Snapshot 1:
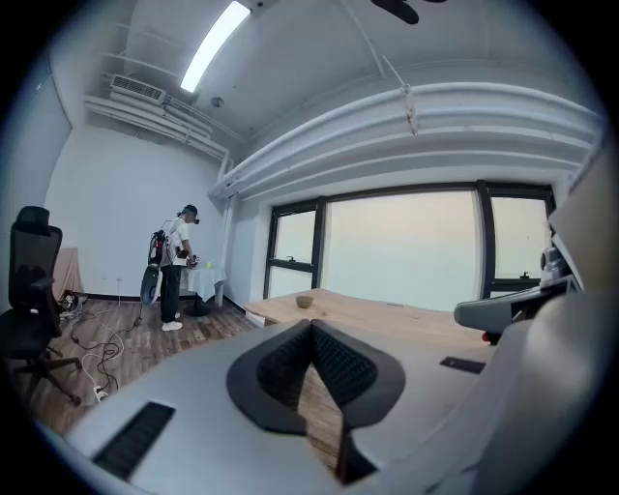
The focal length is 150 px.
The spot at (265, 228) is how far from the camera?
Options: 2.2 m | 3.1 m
2.2 m
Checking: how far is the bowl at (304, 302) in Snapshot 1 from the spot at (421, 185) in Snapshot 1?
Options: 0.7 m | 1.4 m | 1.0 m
1.4 m
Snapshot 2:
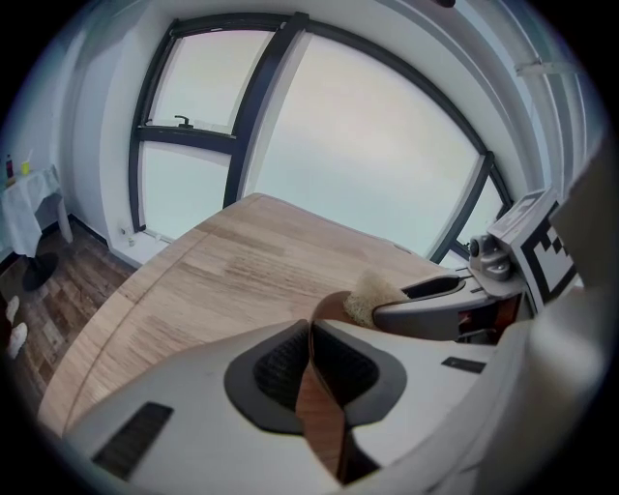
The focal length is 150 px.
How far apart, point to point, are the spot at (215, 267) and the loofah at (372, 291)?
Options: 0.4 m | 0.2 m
0.2 m
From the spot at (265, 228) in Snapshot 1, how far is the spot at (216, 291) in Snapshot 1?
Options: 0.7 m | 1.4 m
1.4 m
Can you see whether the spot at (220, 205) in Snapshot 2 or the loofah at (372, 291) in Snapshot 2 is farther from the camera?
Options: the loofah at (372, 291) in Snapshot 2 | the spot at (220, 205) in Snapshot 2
the spot at (220, 205) in Snapshot 2
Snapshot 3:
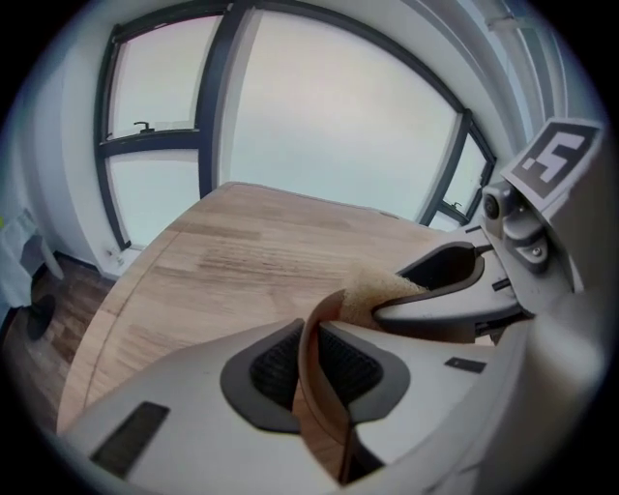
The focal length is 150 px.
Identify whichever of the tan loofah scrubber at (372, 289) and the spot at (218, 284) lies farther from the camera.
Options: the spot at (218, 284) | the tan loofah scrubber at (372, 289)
the spot at (218, 284)
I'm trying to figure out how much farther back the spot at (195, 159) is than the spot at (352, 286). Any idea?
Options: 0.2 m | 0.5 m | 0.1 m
0.5 m
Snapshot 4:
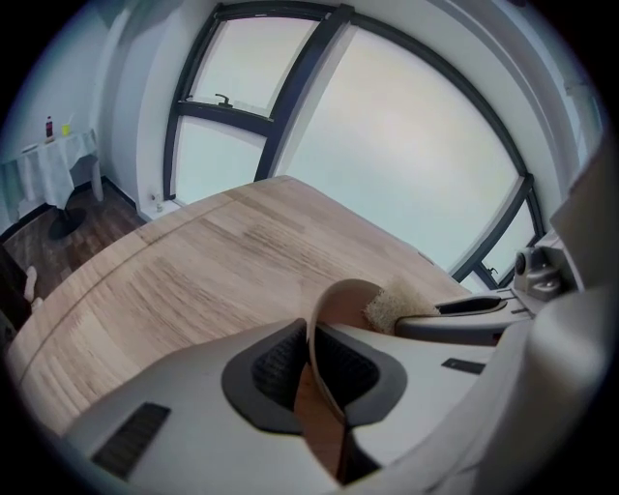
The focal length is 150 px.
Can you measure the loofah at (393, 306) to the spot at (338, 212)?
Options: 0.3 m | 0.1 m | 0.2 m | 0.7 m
0.3 m
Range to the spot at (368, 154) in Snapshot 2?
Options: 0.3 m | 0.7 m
0.7 m
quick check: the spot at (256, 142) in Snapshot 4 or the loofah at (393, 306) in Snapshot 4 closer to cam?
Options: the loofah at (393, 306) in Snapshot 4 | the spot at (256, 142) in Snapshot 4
the loofah at (393, 306) in Snapshot 4
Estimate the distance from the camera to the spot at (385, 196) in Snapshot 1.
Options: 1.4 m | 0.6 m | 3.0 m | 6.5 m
1.4 m
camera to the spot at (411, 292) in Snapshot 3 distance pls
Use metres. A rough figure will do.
0.1 m
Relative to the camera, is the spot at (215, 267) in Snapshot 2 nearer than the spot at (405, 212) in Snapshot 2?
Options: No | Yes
Yes
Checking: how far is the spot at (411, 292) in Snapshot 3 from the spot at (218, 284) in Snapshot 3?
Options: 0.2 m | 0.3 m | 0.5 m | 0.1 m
0.2 m
